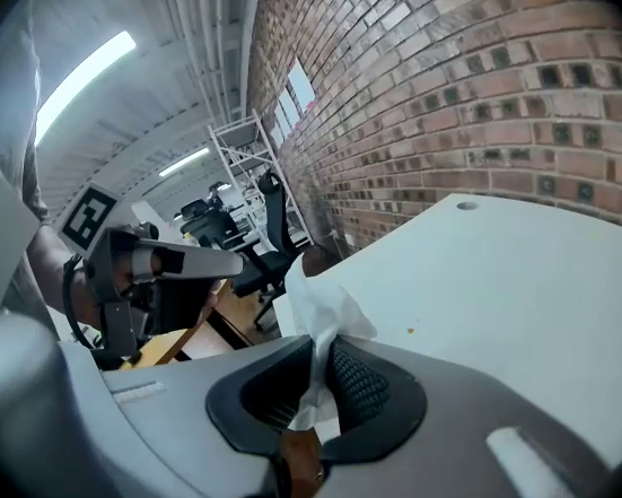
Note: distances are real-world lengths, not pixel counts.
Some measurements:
Straight-line distance, the spot at (x=321, y=390) to the spot at (x=242, y=132): 2.74 m.
The vector from the spot at (x=348, y=390) to the spot at (x=227, y=191) has a length of 4.21 m.
The spot at (x=318, y=216) is at a depth of 1.74 m.
Of the spot at (x=348, y=390) and the spot at (x=242, y=132), the one sitting further away is the spot at (x=242, y=132).
The spot at (x=227, y=191) lies at roughly 3.56 m from the camera.
The distance from the camera to the spot at (x=321, y=390) comes out to 0.09 m.
Of the pair the spot at (x=414, y=221) and the spot at (x=180, y=183), the one farther out is the spot at (x=180, y=183).
The Euclidean distance from the spot at (x=414, y=221) to the spot at (x=318, y=216) measures 1.40 m.
